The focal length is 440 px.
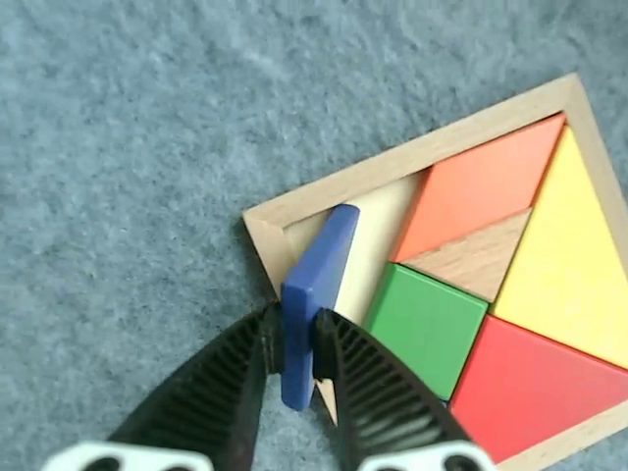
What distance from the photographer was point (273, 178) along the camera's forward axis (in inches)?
5.78

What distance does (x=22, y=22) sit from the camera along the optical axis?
5.35 inches

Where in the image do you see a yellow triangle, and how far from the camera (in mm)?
(564, 255), 149 mm

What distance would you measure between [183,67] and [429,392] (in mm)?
120

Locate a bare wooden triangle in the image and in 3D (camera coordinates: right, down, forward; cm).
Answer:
(476, 259), at (5.0, 0.8, 14.6)

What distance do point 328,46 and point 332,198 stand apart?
51 mm

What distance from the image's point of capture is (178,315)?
144mm

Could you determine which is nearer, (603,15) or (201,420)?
(201,420)

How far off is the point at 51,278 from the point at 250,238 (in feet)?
0.206

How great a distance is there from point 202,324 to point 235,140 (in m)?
0.061

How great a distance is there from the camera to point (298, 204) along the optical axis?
139 millimetres

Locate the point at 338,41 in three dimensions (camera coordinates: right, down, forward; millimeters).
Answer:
(4, -65, 148)

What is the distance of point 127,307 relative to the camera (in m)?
0.142

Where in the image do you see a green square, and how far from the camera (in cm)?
(422,318), 14.4 cm

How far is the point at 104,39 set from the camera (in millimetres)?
139

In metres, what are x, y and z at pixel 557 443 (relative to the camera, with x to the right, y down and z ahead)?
(0.080, 0.071, 0.152)

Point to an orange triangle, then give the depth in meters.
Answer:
(481, 187), 0.146 meters

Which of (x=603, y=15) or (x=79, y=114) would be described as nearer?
(x=79, y=114)

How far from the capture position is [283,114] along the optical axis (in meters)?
0.146

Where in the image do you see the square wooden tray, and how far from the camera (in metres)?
(392, 165), 0.143 metres

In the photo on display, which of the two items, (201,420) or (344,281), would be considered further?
(344,281)

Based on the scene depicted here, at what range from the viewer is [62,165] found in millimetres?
139

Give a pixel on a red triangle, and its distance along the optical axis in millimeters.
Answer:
(535, 388), 150 millimeters
